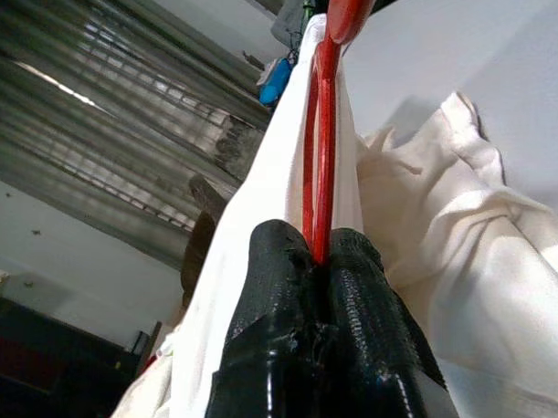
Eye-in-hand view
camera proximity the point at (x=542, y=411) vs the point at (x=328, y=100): the point at (x=328, y=100)
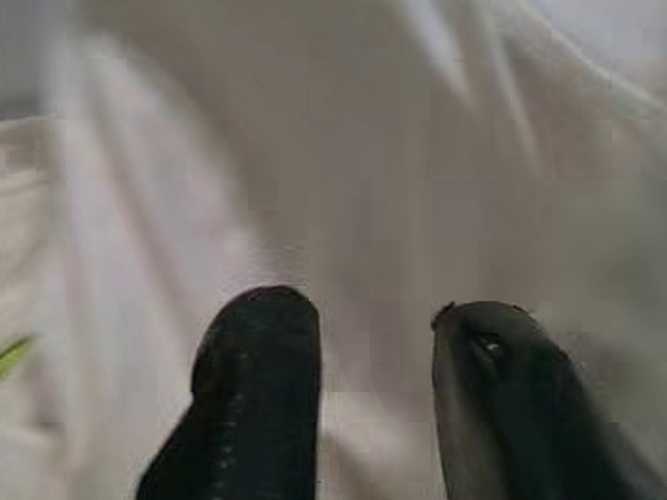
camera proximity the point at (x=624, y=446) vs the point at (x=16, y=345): the point at (x=624, y=446)
